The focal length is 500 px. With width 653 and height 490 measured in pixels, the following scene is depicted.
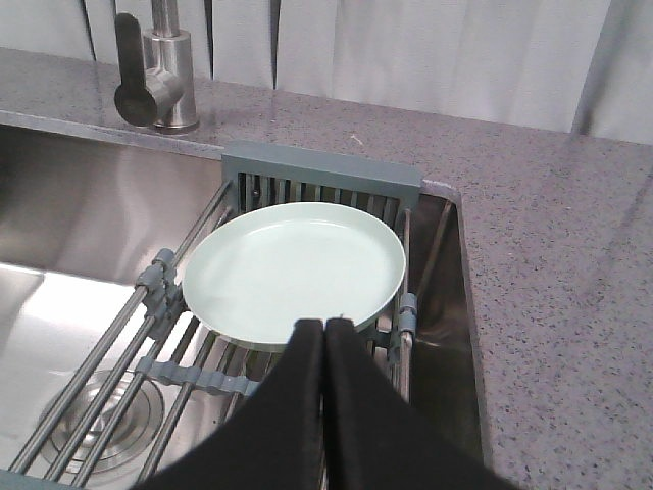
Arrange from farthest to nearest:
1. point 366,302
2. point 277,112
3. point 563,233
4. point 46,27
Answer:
point 46,27 → point 277,112 → point 563,233 → point 366,302

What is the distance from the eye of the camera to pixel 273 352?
374 millimetres

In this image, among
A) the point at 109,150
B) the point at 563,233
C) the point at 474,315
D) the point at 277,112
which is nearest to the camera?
the point at 474,315

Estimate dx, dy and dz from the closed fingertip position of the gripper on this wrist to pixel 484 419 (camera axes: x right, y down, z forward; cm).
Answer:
(8.4, 7.2, 15.1)

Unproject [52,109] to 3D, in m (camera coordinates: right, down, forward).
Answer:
(-0.292, -0.127, 0.545)

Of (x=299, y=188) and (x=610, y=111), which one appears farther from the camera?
(x=610, y=111)

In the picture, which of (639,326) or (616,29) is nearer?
(639,326)

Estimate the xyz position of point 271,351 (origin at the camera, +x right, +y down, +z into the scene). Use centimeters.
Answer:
(-3.7, 8.6, 35.3)

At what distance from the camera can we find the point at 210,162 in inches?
19.96

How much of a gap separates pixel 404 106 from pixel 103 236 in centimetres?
38.9

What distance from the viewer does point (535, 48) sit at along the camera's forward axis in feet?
1.850

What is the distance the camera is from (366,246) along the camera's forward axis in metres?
0.454

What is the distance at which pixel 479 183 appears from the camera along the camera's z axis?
487 millimetres

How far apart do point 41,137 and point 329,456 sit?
0.535 metres

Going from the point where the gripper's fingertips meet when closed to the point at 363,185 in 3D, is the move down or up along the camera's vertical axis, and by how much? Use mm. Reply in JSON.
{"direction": "up", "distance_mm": 71}

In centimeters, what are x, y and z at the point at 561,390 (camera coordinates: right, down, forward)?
(13.3, 9.1, 28.8)

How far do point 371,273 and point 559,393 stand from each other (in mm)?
175

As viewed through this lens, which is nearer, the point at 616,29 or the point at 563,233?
the point at 563,233

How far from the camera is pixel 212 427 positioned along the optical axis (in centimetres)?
35.0

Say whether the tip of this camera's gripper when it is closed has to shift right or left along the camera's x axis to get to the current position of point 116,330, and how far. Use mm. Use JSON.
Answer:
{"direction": "left", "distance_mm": 125}

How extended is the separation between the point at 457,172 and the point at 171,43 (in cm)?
29.8

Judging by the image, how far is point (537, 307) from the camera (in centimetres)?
34.5

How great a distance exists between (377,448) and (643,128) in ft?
2.158

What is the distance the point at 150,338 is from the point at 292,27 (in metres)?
0.396

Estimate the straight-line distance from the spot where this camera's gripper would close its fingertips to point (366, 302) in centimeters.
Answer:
27.6

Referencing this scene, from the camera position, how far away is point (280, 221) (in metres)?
0.489

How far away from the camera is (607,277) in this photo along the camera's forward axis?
0.378 metres
